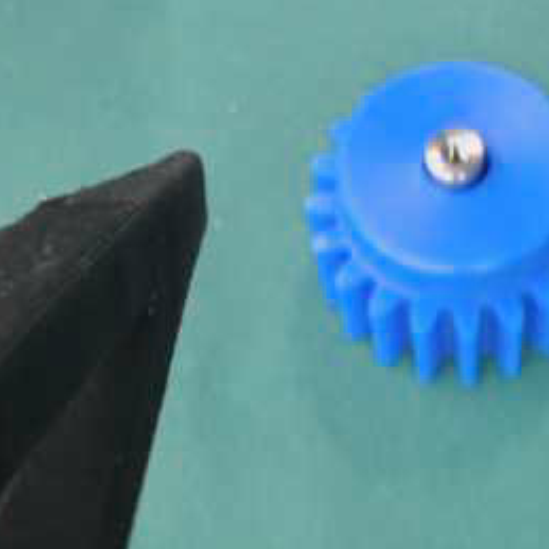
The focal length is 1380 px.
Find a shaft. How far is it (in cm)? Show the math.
Pixel: (454, 153)
Edge pixels: (435, 179), (477, 137)
Size in pixels = √((477 − 435)² + (179 − 137)²) = 59 px
Real size ≈ 1.2 cm
Depth = focal length × real size ÷ size in pixels = 1380 × 1.2 ÷ 59 = 28.1 cm
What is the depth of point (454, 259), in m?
0.27
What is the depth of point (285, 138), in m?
0.33
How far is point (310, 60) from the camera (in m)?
0.34
